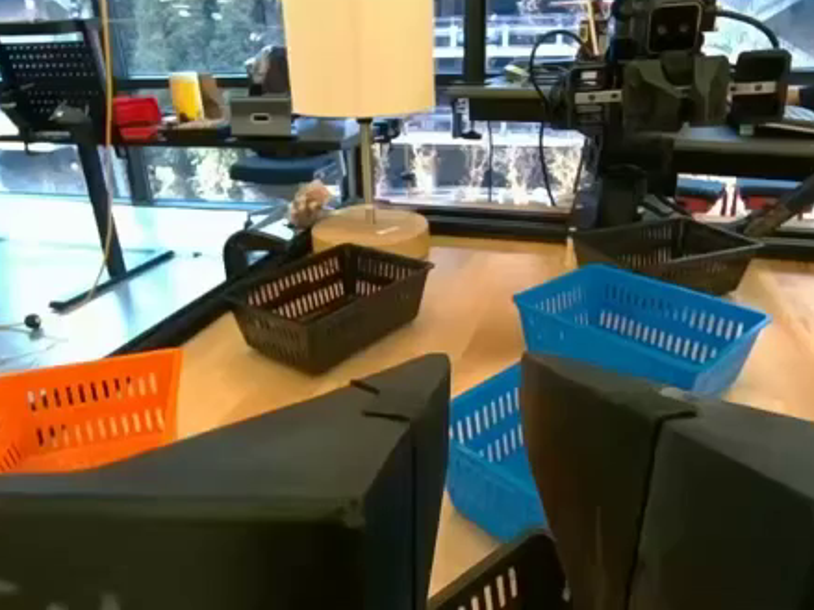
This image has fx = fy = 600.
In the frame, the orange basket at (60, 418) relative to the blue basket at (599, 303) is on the left.
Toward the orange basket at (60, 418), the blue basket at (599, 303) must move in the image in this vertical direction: down.
